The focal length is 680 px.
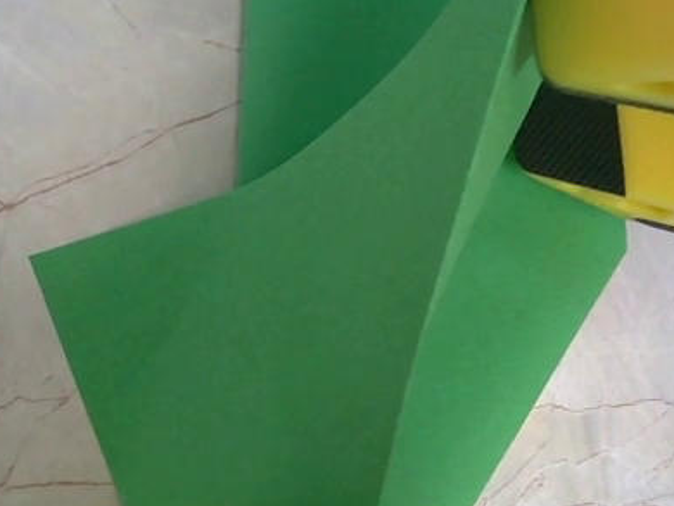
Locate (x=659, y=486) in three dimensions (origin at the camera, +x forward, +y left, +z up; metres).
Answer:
(0.176, -0.083, -0.060)

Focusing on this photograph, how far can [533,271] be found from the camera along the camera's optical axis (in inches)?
5.87

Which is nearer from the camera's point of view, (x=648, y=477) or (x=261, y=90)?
(x=261, y=90)

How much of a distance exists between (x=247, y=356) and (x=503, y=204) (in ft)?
0.23

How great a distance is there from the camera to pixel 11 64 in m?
0.10

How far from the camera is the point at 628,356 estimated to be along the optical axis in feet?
0.56

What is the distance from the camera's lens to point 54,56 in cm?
10.0

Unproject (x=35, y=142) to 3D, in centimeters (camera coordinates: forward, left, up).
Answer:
(9.7, 4.4, 1.6)

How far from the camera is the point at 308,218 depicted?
0.10 meters

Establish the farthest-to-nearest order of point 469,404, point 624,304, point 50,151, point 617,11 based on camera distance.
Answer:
point 624,304 > point 469,404 > point 50,151 > point 617,11

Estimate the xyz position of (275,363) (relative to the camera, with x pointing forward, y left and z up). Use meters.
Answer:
(0.098, 0.009, -0.016)

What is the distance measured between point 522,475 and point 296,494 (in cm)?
7.4

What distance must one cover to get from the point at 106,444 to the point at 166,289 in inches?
1.00

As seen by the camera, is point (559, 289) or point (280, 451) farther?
point (559, 289)

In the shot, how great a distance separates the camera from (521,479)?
0.487 ft

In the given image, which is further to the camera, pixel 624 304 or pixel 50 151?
pixel 624 304

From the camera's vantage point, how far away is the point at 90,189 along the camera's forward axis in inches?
3.99

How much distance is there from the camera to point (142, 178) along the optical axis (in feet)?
0.35

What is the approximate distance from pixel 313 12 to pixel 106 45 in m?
0.04

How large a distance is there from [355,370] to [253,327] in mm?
19

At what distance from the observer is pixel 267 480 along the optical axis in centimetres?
9.6

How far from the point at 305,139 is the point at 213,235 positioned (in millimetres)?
24

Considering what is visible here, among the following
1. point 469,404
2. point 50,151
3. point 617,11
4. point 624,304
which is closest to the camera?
point 617,11
